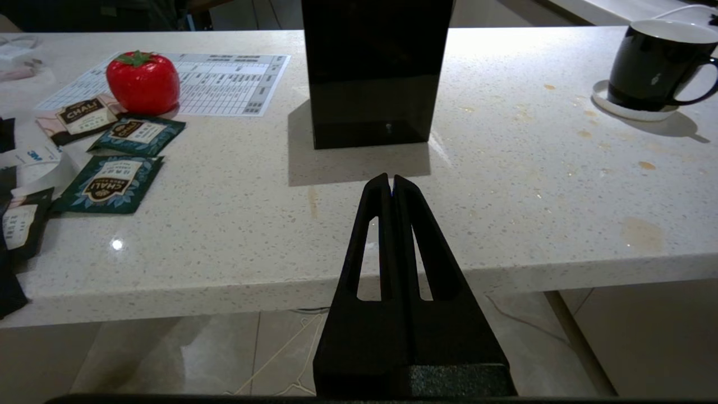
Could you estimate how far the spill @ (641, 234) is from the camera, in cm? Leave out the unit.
32.2
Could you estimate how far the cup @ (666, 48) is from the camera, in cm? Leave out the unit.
41.8
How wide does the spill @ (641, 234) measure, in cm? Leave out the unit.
3.6
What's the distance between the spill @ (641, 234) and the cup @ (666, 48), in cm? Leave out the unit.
25.2
